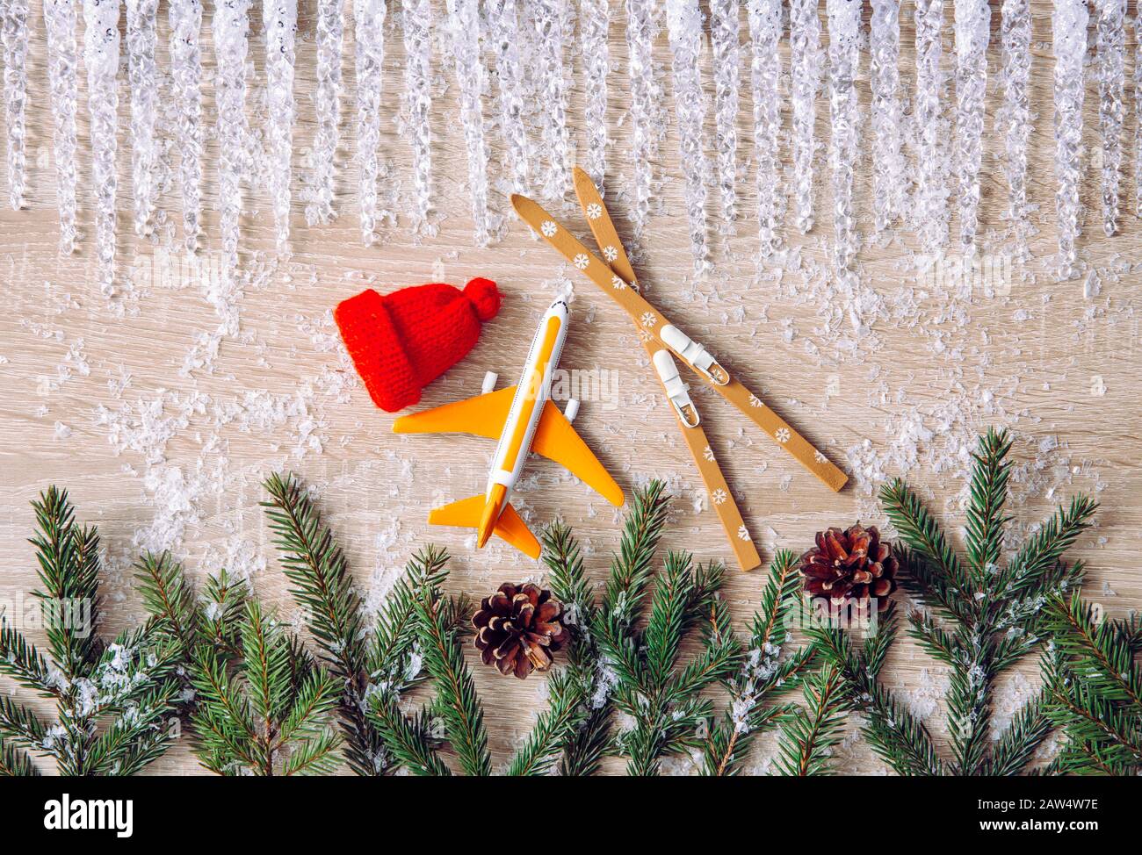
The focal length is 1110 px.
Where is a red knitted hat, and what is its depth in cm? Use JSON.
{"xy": [412, 335], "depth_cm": 50.2}
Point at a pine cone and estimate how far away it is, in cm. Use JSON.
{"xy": [518, 629], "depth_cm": 50.1}
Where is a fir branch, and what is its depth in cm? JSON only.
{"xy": [451, 678], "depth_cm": 50.7}
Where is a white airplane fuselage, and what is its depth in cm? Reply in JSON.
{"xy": [524, 413], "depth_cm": 51.0}
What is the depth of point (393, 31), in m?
0.520
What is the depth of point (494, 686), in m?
0.525
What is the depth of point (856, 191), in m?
0.523
